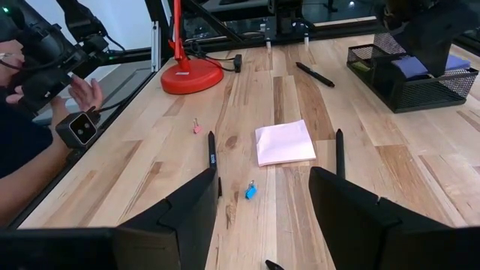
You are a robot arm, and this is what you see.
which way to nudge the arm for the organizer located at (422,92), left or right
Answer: Should be right.
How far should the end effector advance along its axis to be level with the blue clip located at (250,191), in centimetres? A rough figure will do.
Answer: The blue clip located at (250,191): 15cm.
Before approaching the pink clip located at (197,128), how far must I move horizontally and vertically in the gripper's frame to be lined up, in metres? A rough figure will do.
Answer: Move the gripper 0.10m left and 0.08m down.
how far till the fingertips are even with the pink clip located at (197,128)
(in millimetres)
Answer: Roughly 298mm.
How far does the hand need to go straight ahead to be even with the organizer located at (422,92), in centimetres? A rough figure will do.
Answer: It's 27cm.
